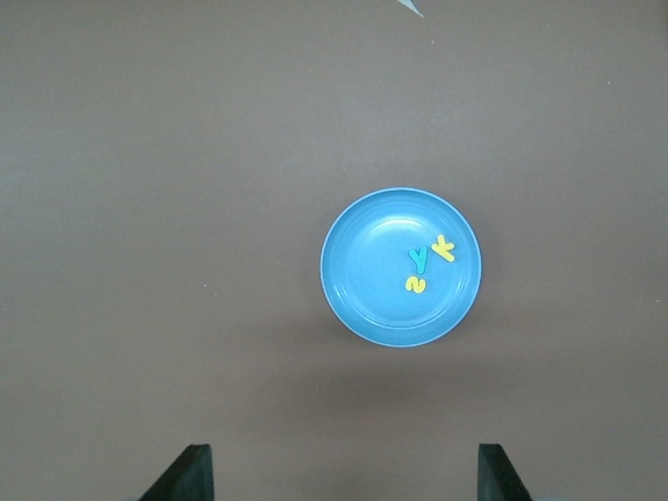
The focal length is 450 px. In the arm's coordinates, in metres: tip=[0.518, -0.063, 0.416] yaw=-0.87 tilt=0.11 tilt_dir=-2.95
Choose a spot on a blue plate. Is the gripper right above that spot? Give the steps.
Blue plate: pixel (399, 285)
Where the gripper would land: (385, 271)
Error right in the image ≈ 0.017 m
Error up in the image ≈ -0.018 m
Image right, in the arm's axes = (cos(yaw), sin(yaw)) = (cos(-0.87), sin(-0.87)) = (0.645, -0.764)
Image up, in the arm's axes = (-sin(yaw), cos(yaw)) = (0.764, 0.645)
Move = error right · image right + error up · image up = 0.017 · (0.645, -0.764) + (-0.018) · (0.764, 0.645) = (-0.003, -0.025) m
Goal = tip + move = (0.518, -0.063) + (-0.003, -0.025) = (0.515, -0.088) m
Distance to move = √((-0.003)² + (-0.025)²) = 0.025 m
Lined up (within 0.02 m)? 0.025 ≥ 0.02, so no
